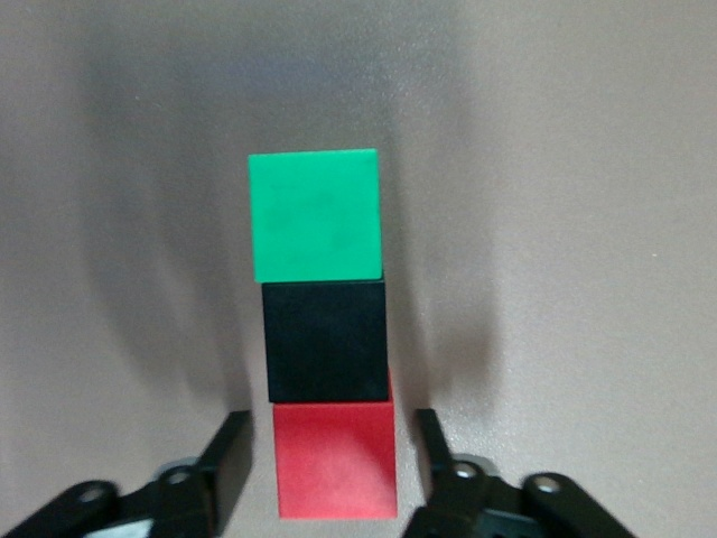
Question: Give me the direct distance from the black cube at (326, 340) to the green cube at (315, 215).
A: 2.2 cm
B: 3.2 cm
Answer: B: 3.2 cm

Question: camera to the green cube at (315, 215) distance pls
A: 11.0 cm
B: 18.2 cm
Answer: A: 11.0 cm

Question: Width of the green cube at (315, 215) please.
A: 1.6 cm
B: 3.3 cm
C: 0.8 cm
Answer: B: 3.3 cm

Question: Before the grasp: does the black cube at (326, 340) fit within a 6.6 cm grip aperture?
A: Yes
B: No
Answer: A: Yes

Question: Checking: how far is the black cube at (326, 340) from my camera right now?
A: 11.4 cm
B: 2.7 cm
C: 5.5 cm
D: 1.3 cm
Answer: A: 11.4 cm

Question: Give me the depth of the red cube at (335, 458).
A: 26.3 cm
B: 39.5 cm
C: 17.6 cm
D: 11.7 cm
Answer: D: 11.7 cm

